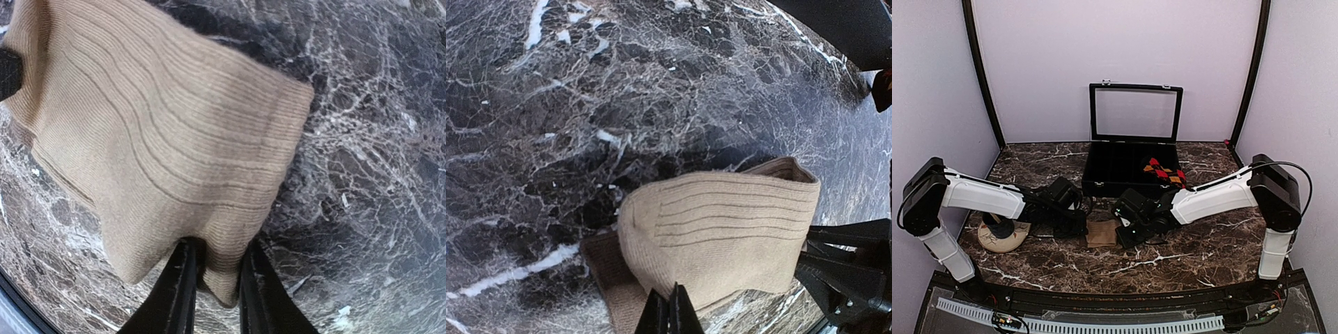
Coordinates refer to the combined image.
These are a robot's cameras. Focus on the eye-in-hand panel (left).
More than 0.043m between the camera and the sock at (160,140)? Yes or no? yes
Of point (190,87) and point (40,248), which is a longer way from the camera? point (40,248)
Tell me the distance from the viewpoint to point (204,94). 0.064m
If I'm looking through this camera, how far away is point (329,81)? 0.073m
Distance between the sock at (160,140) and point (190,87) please 0.018m
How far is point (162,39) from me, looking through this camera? 0.069m
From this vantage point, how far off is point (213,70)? 0.063m
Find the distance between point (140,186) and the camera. 0.073m
